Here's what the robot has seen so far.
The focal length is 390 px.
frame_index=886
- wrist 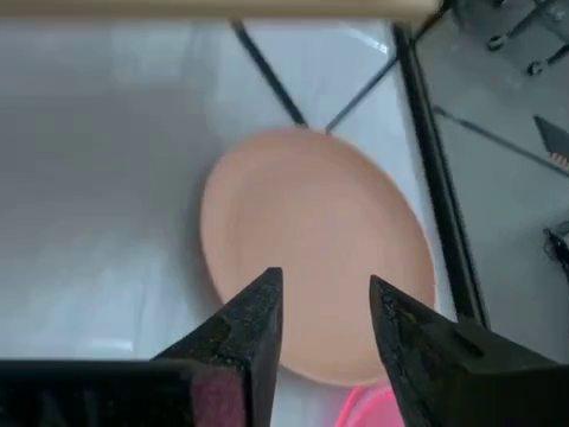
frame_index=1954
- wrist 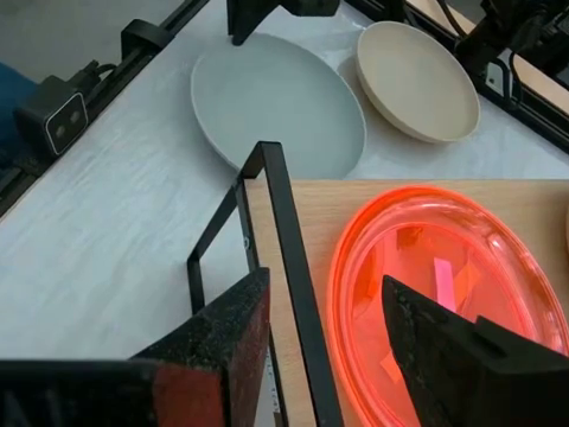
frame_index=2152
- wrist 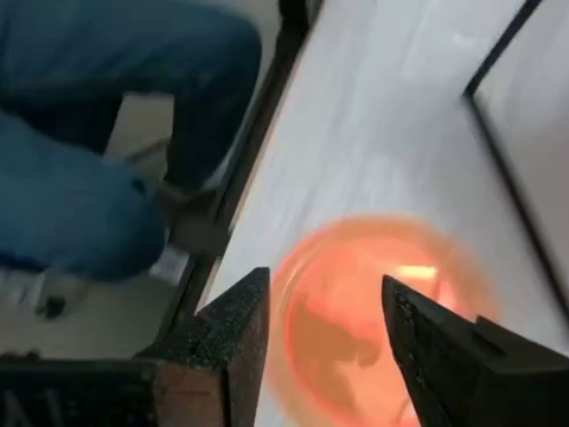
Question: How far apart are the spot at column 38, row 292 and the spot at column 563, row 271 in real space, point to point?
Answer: 111.4 cm

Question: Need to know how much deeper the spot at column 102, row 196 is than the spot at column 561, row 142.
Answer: 16.8 cm

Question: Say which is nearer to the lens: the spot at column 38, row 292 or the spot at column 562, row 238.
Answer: the spot at column 562, row 238

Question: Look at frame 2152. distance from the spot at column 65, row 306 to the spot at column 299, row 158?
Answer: 99.6 cm

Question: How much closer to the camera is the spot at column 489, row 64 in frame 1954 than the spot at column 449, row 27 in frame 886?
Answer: 223.8 cm

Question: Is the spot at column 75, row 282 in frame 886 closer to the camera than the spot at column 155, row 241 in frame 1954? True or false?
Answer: true

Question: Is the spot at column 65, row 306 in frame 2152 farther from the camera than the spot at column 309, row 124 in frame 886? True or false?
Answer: true

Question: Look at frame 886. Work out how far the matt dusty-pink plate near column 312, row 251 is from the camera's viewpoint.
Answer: 28.9 cm

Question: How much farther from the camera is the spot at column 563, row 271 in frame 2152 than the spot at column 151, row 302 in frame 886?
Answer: 4.4 cm

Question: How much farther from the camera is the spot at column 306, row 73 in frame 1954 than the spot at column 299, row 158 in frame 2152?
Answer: 16.0 cm

